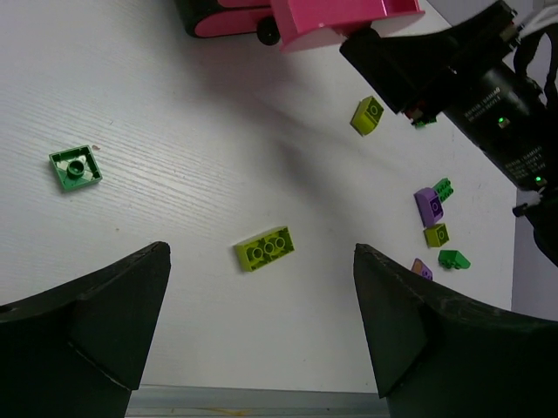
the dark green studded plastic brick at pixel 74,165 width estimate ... 1.3 inches
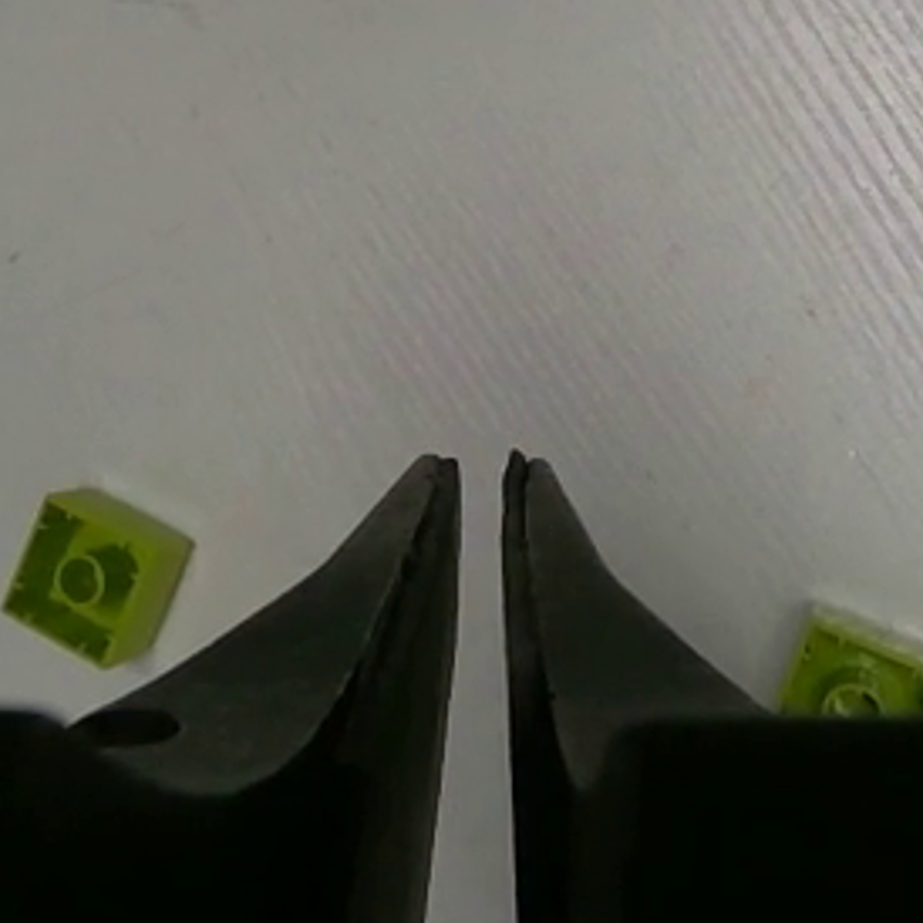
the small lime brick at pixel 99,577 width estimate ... 1.5 inches
